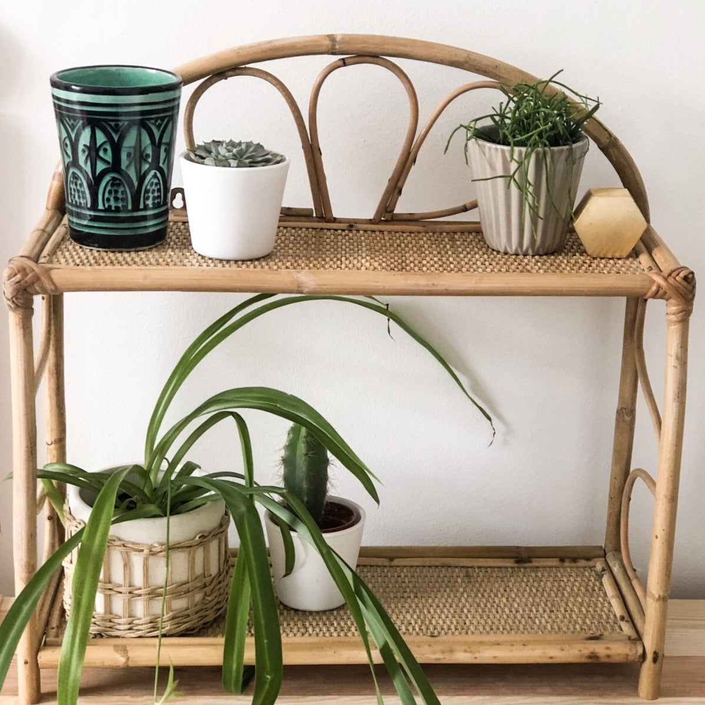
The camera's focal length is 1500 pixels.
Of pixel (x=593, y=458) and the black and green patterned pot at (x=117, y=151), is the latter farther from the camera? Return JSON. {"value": false}
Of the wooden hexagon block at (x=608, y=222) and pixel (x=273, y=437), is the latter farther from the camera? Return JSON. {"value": true}
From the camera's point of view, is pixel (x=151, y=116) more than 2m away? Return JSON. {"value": false}
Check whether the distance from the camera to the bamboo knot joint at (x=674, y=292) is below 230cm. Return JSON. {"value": true}
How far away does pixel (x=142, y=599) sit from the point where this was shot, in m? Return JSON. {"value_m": 1.15}
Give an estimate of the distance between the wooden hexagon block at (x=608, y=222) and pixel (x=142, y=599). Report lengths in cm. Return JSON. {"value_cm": 45}
